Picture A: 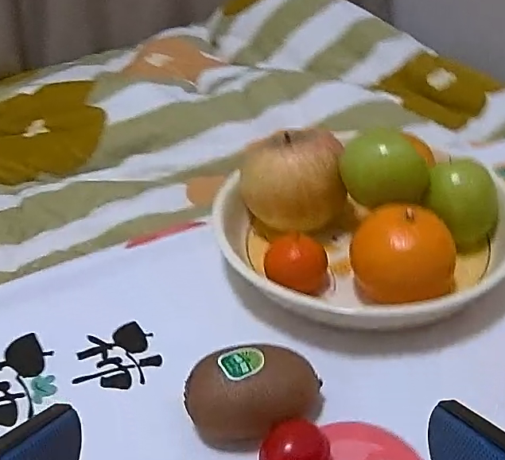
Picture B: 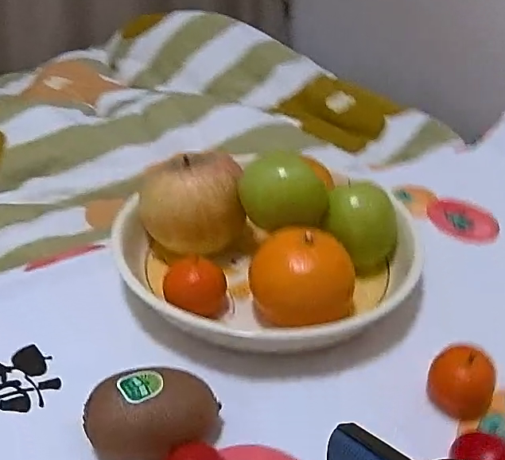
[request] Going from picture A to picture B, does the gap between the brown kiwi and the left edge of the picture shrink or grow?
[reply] shrink
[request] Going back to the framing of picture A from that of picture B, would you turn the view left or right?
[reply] left
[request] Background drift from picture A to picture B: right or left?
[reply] left
